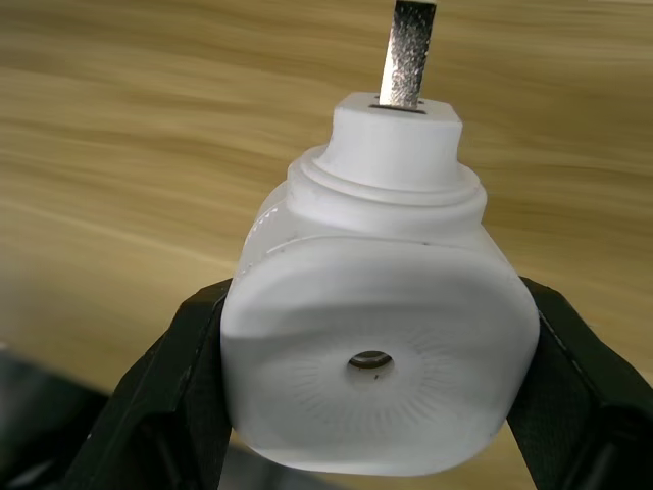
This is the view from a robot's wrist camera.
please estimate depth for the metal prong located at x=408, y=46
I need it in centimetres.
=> 6.6cm
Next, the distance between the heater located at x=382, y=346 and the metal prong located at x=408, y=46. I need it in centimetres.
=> 5.2cm
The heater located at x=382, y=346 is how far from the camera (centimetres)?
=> 7.1cm
